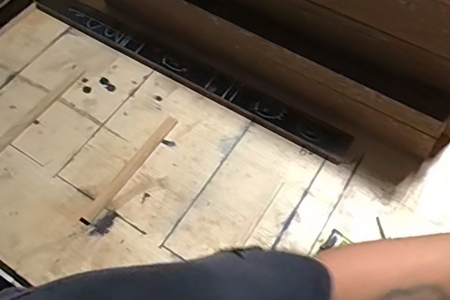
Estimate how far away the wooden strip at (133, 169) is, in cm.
78.2
